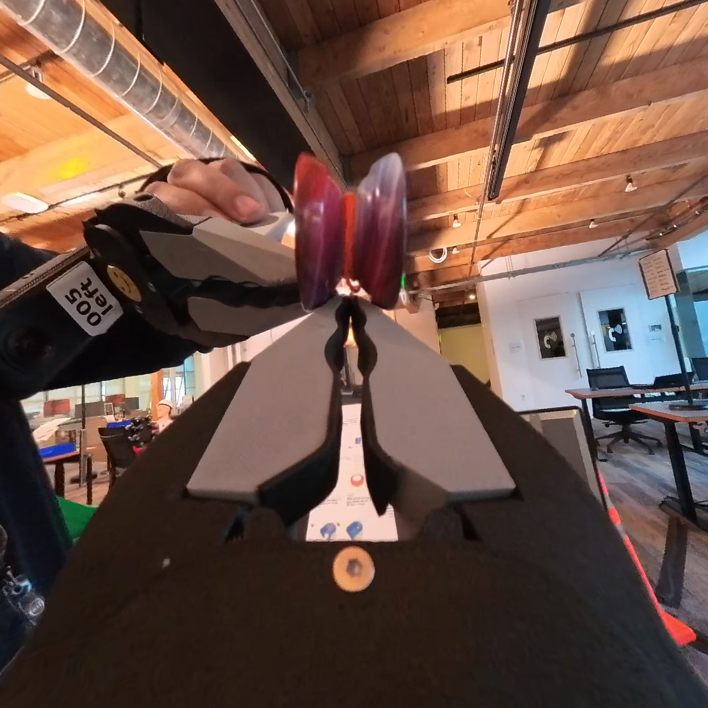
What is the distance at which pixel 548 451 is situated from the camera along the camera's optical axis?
74mm

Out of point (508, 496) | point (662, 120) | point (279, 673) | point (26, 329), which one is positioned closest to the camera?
point (279, 673)

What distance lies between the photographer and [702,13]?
7.470 ft

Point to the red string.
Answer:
(349, 230)

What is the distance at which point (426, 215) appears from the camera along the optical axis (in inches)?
174.46

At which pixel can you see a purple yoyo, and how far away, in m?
(319, 230), 0.103 m

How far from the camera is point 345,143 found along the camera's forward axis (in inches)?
127.41

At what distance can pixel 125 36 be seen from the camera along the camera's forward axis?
1.419 m

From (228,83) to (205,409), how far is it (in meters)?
1.904

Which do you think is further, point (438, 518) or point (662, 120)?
point (662, 120)

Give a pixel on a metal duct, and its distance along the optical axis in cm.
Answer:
(73, 33), 123.1 cm

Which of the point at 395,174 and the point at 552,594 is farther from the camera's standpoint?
the point at 395,174

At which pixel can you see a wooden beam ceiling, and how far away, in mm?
[476, 51], 2389 mm

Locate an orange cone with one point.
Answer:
(678,631)

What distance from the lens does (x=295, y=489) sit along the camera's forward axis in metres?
0.070

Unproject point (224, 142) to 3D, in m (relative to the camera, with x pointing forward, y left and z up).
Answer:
(2.040, 0.805, 1.315)

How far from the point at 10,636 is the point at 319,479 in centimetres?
31.4

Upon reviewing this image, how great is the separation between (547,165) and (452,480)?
509.5 centimetres

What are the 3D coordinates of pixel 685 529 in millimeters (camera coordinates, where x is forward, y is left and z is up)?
(2433, -2216, -1153)

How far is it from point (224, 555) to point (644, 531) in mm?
3353

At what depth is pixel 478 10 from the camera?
1.906 meters

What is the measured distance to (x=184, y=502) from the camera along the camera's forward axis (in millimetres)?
64
